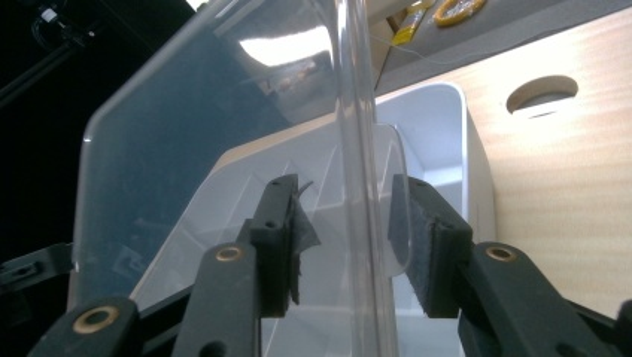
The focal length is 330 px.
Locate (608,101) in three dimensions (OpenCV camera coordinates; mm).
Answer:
(233, -61, 255)

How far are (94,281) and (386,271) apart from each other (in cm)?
25.8

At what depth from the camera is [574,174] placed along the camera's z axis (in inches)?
9.28

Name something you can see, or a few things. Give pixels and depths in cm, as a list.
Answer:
- box (455, 134): 26.5 cm
- lid (185, 134): 23.3 cm

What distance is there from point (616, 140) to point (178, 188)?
0.319 meters

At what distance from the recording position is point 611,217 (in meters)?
0.205

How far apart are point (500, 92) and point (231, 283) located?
1.170 ft

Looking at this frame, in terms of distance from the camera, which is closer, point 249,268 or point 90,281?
point 249,268

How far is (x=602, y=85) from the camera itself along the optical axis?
0.267 metres

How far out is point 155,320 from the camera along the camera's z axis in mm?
65

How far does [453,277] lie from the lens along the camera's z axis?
0.252 feet

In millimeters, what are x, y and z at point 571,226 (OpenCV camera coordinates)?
(172, 33, 216)

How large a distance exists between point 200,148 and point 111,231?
0.353ft

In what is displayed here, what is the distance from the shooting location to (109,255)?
0.830 ft

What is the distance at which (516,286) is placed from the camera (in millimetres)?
61

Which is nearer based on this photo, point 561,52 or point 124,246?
point 124,246

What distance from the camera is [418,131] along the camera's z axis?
0.278m

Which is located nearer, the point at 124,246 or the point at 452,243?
the point at 452,243
